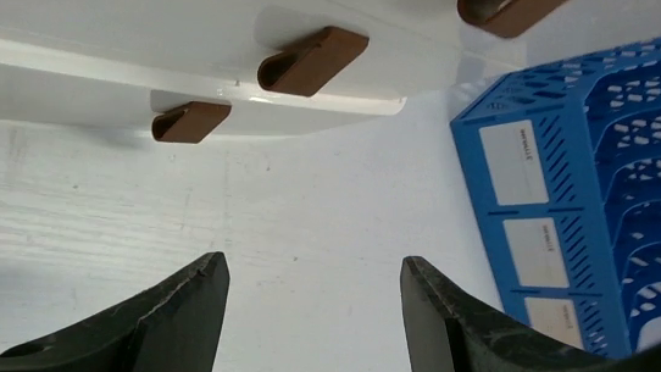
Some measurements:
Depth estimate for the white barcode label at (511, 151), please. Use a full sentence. From where the picture was taken, the white barcode label at (511, 151) is about 46.9 centimetres away.
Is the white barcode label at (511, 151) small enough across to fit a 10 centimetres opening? Yep.
